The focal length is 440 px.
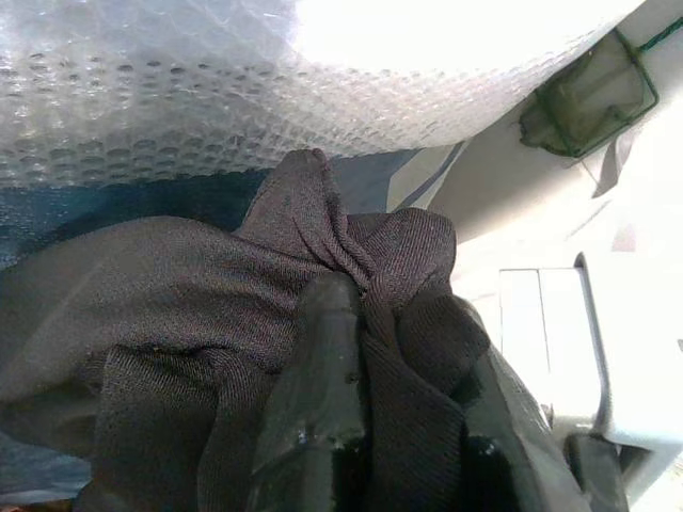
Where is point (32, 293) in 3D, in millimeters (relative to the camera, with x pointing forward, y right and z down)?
(136, -99, 12)

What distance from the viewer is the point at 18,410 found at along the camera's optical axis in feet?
0.427

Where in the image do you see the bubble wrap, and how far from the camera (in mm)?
(161, 118), 139 mm

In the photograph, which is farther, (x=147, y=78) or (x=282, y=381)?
(x=147, y=78)

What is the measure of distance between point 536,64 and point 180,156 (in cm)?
18.2

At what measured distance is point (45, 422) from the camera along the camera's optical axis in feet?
0.425

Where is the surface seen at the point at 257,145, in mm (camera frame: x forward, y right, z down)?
(177, -36, -45)

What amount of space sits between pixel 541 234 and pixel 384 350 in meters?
0.355

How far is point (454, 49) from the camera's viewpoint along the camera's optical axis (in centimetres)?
16.9

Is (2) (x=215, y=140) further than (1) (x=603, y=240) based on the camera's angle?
No

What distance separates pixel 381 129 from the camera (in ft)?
0.684

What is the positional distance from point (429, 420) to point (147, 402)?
0.210ft

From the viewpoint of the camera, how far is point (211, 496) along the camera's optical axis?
8.2 centimetres

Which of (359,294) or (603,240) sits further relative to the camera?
(603,240)

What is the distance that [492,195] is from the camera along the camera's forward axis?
0.430m

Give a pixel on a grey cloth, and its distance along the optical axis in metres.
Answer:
(215,342), 0.097 metres

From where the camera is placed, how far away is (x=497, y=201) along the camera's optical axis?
1.395 feet

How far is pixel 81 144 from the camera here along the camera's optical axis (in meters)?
0.136
